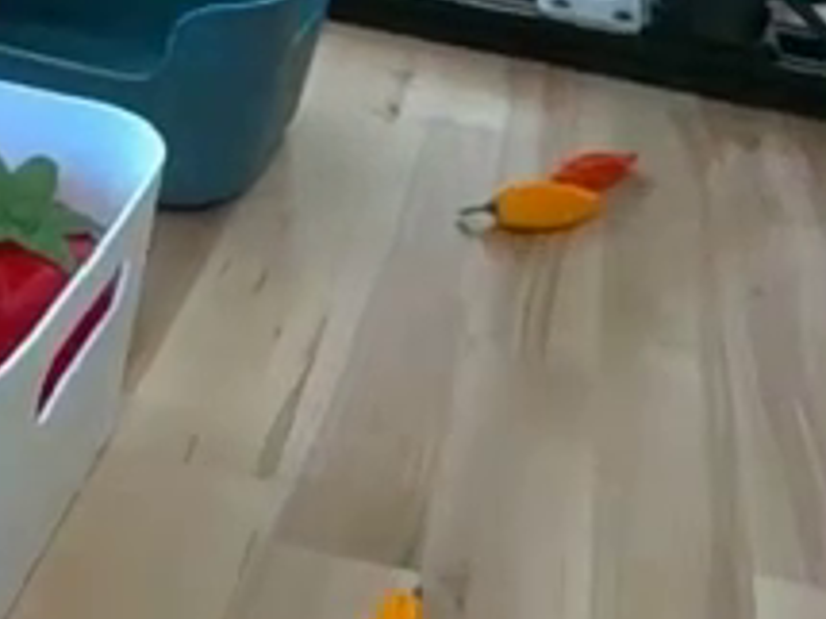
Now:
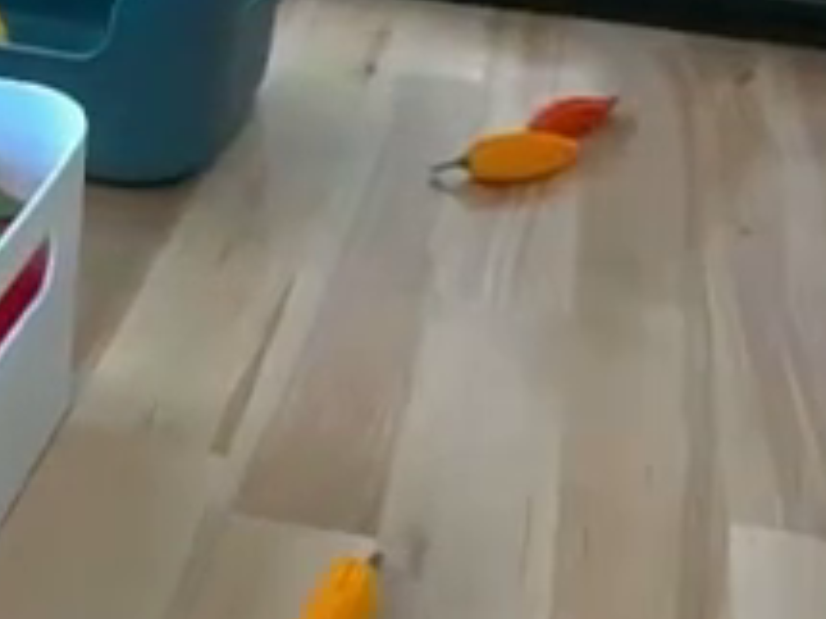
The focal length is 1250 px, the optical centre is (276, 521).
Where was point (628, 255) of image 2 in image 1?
[649, 309]
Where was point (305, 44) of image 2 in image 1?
[330, 80]
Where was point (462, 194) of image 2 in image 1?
[489, 239]
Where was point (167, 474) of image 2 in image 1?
[211, 497]
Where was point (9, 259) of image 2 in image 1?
[94, 279]
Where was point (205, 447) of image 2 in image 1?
[248, 473]
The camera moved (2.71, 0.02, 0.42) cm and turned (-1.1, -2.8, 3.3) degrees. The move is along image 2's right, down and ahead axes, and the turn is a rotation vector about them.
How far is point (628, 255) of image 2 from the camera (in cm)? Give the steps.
Match in image 1: (649, 309)
Lens distortion: small
Corrected for the turn = (649, 309) rotated by (1.1, 2.8, -3.3) degrees = (704, 257)
Shift in x = 704 − 628 = 76 px
Pixels from centre = 704 − 276 = 428 px
Depth = (focal length × move right − pixels from centre × move ahead) ÷ shift = (1250 × 2.71 − 428 × 0.42) ÷ 76 = (3387.5 − 179.76) ÷ 76 = 3207.74 ÷ 76 = 42.2 cm
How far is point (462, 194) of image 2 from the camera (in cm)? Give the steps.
Match in image 1: (489, 239)
Lens distortion: small
Corrected for the turn = (489, 239) rotated by (1.1, 2.8, -3.3) degrees = (536, 197)
Shift in x = 536 − 462 = 74 px
Pixels from centre = 536 − 276 = 260 px
Depth = (focal length × move right − pixels from centre × move ahead) ÷ shift = (1250 × 2.71 − 260 × 0.42) ÷ 74 = (3387.5 − 109.2) ÷ 74 = 3278.3 ÷ 74 = 44.3 cm
